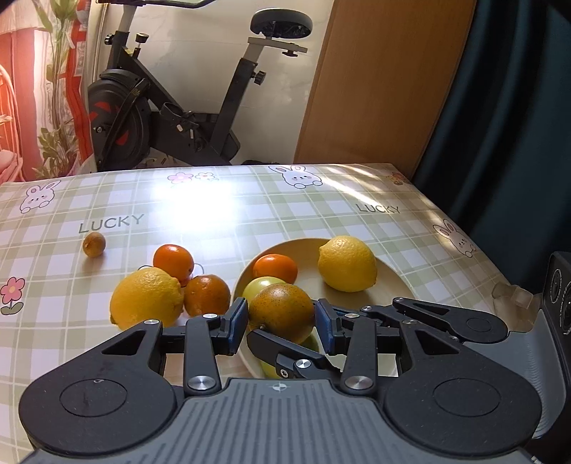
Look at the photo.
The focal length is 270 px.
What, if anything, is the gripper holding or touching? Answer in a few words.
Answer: An orange fruit between its fingers
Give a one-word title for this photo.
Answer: Fruit
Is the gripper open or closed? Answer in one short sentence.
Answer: The gripper is open, with a gap between its two fingers.
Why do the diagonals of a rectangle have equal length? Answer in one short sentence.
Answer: Each diagonal is the hypotenuse of a right triangle with the same two side lengths.
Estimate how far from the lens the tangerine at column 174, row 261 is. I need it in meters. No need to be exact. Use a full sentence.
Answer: The tangerine at column 174, row 261 is at a depth of 0.24 m.
